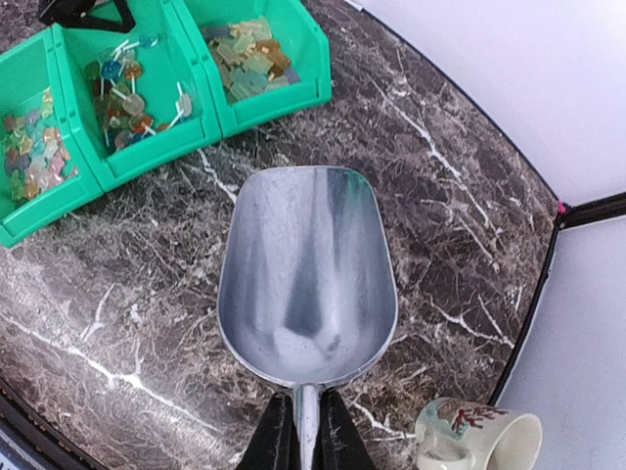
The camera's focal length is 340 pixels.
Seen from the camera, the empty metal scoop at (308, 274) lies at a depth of 4.7 inches.
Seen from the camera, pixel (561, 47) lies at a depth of 12.7 inches.
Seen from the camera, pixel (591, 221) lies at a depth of 19.1 inches.
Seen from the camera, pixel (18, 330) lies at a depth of 10.2 inches.
